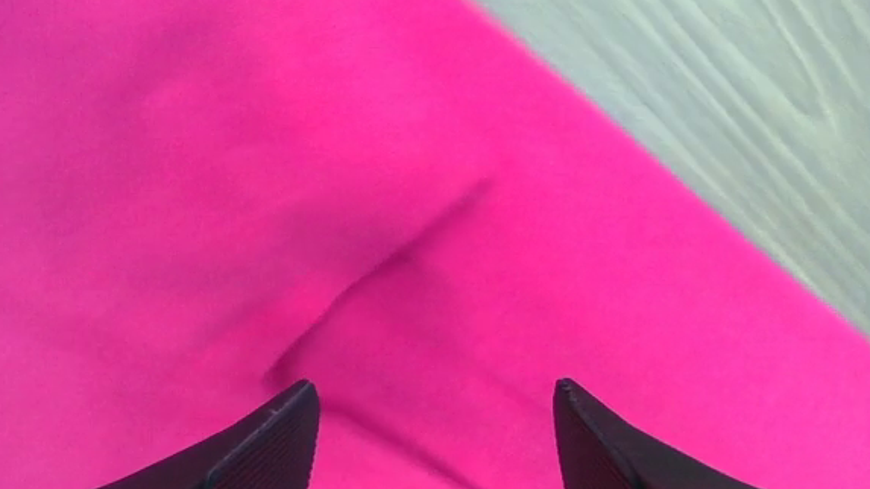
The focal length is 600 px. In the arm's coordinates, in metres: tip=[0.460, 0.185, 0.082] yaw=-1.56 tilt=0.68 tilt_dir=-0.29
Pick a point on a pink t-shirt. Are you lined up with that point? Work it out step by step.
Pink t-shirt: at (261, 167)
Going straight down, the gripper lands at: (401, 339)
Offset right in the image ~ -0.040 m
Offset up in the image ~ 0.055 m
Image right, in the arm's axes = (cos(yaw), sin(yaw)) = (cos(-1.56), sin(-1.56)) = (0.011, -1.000)
Image up, in the arm's axes = (-sin(yaw), cos(yaw)) = (1.000, 0.011)
Move = offset right * image right + offset up * image up = -0.040 * (0.011, -1.000) + 0.055 * (1.000, 0.011) = (0.055, 0.041) m
Goal = tip + move = (0.460, 0.185) + (0.055, 0.041) = (0.515, 0.226) m
Distance to move = sqrt(0.055**2 + 0.041**2) = 0.069 m
Lined up (within 0.02 m)? 0.069 >= 0.02, so no
